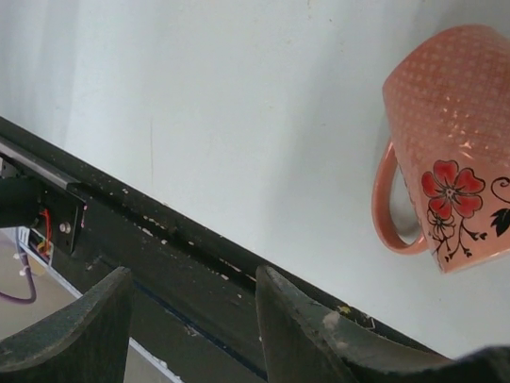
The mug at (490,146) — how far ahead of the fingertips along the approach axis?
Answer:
about 0.045 meters
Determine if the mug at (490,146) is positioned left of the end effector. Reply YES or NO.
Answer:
NO
